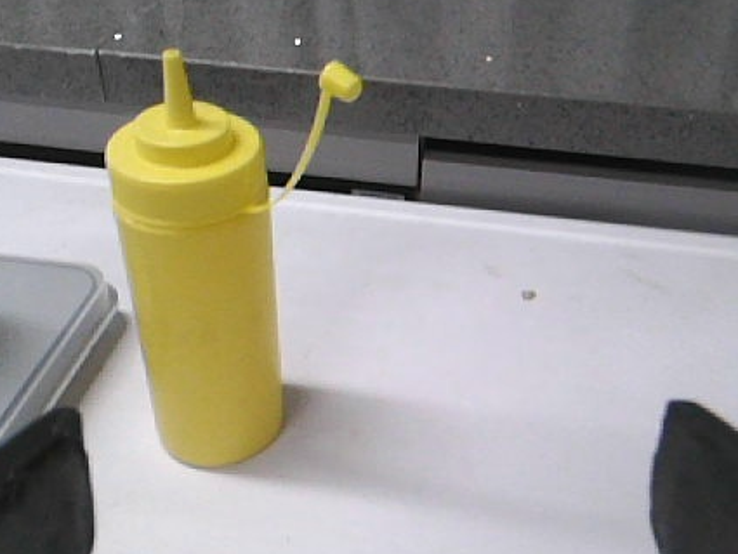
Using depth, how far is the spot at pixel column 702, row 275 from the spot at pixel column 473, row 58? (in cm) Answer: 20.6 centimetres
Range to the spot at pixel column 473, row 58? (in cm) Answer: 57.8 centimetres
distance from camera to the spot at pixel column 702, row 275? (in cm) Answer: 54.0 centimetres
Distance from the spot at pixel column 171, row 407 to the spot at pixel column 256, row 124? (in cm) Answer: 26.9 centimetres
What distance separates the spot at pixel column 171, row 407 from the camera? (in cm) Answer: 39.2 centimetres
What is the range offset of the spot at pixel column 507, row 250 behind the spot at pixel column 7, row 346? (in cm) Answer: 13.1 centimetres
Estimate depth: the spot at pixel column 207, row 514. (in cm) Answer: 39.6 centimetres
